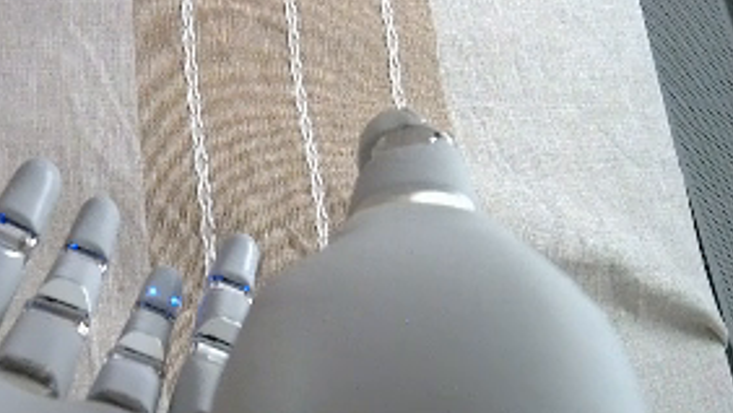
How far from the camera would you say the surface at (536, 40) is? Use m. 0.739 m
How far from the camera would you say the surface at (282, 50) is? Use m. 0.591 m
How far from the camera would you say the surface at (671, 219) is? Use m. 0.733 m
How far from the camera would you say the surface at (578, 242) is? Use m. 0.656 m
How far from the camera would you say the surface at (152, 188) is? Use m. 0.485 m
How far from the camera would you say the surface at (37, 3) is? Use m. 0.493 m
